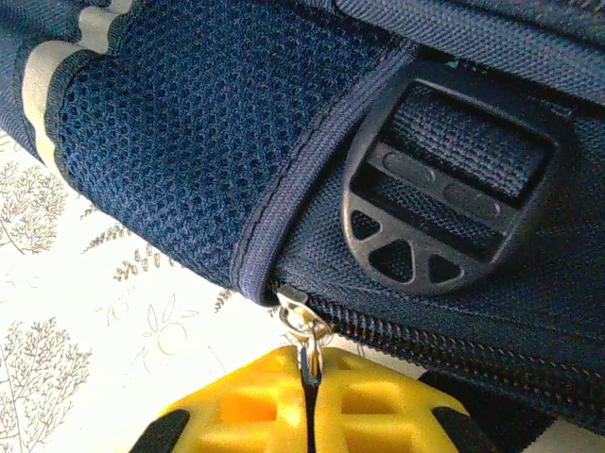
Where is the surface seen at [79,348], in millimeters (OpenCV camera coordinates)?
(-79, 43, 128)

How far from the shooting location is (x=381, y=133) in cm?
6.7

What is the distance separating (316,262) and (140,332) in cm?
8.1

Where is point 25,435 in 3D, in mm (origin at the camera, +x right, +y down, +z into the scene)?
(-90, 67, 117)

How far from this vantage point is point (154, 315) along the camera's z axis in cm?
12.8

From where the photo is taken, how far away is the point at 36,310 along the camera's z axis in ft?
0.46

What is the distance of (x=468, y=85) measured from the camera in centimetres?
6.3

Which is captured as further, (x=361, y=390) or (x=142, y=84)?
(x=142, y=84)

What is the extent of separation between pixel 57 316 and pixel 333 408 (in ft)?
0.40

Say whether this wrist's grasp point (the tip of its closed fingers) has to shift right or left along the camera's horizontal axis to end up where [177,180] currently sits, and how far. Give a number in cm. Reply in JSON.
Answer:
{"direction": "left", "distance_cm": 3.0}

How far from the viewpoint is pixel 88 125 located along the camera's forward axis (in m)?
0.09

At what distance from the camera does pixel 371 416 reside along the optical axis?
0.06 meters

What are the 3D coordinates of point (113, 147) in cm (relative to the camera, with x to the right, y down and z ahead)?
(-4.7, -1.9, 8.9)

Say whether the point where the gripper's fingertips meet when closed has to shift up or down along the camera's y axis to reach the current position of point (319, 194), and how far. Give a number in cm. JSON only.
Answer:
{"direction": "up", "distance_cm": 4.2}

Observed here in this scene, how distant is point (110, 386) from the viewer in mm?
119

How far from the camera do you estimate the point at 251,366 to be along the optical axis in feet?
0.26

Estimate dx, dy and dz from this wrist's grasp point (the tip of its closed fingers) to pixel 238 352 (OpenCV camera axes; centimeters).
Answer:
(-2.2, 0.4, 2.2)

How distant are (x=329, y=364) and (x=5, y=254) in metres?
0.16

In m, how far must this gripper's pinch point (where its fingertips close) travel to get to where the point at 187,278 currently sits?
0.06

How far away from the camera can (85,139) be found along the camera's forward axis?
9.2cm

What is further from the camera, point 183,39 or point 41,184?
point 41,184

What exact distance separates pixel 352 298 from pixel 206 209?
3.7 cm

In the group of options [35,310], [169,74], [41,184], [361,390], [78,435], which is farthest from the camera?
[41,184]

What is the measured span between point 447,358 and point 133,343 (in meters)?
0.10

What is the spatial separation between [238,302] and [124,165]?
0.06 m

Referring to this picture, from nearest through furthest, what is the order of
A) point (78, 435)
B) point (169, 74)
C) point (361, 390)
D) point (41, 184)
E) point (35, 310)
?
point (361, 390) < point (169, 74) < point (78, 435) < point (35, 310) < point (41, 184)

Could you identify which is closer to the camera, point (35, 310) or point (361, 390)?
point (361, 390)
